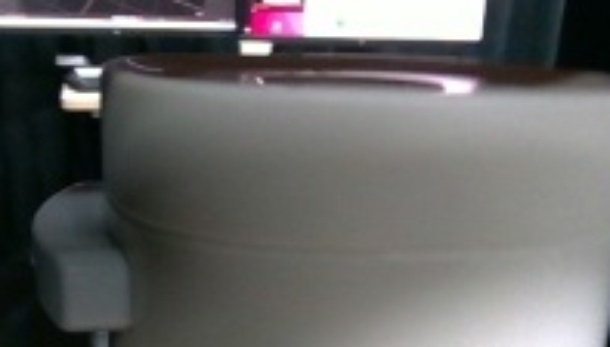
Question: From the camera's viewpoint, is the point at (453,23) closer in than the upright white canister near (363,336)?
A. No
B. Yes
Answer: A

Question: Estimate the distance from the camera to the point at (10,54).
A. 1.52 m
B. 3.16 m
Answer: A

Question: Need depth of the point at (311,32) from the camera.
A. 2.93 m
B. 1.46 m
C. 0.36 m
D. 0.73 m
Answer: B

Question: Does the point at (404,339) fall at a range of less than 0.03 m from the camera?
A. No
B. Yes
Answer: A

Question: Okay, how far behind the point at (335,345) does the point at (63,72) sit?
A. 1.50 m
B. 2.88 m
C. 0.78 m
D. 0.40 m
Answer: A

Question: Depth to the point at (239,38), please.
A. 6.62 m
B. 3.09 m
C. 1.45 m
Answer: C

